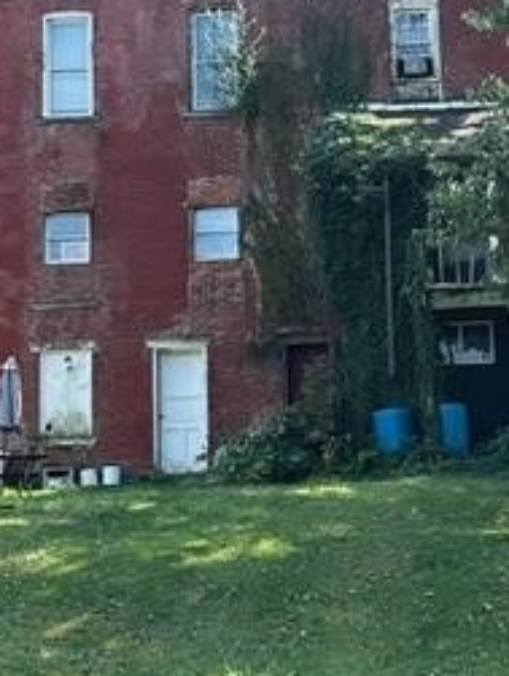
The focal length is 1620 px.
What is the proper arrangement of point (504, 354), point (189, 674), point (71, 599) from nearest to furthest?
point (189, 674) → point (71, 599) → point (504, 354)

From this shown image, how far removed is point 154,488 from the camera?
2024 centimetres

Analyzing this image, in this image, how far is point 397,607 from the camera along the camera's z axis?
1229cm

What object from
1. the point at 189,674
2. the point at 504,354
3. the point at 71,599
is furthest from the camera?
the point at 504,354

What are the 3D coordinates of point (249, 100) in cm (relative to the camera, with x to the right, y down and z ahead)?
(-9, -373, 2539)

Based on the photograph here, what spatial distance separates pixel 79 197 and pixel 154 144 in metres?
1.47

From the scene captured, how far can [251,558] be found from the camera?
46.1ft

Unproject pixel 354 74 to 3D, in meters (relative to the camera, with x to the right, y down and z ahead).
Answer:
(1.56, -4.15, 25.27)

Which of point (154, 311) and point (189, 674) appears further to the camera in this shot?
point (154, 311)

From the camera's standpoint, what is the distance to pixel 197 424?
25250 mm

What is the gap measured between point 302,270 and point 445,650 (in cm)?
1411

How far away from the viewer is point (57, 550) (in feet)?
48.9

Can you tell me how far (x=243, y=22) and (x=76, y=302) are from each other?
515cm

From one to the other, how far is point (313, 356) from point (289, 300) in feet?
3.15

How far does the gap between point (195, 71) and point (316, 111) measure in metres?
2.12

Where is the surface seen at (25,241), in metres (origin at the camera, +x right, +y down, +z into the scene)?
(-3.62, -1.54, 25.90)

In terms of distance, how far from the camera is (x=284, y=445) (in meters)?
22.4

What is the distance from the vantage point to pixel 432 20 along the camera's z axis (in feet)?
84.1

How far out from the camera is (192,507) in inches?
666

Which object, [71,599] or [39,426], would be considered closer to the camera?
[71,599]

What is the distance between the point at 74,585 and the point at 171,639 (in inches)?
74.6

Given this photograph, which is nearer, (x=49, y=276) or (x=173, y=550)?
(x=173, y=550)

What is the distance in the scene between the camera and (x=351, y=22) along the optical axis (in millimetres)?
25533
